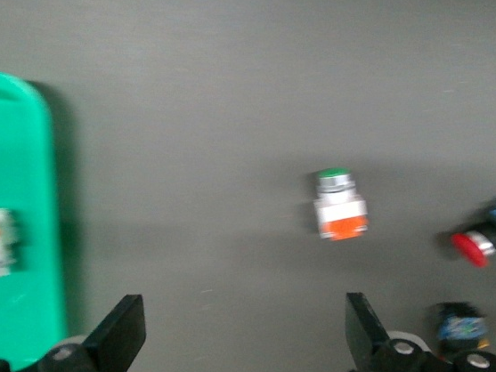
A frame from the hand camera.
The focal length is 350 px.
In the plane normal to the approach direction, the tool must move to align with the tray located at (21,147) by 22.2 cm to the left and 8.5 cm up.
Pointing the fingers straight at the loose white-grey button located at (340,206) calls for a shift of 7.6 cm to the right and 3.1 cm up.
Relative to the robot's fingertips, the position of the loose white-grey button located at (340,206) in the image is higher.
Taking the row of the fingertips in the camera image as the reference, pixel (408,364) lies below it.
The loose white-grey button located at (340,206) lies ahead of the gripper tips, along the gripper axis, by 15.3 cm.
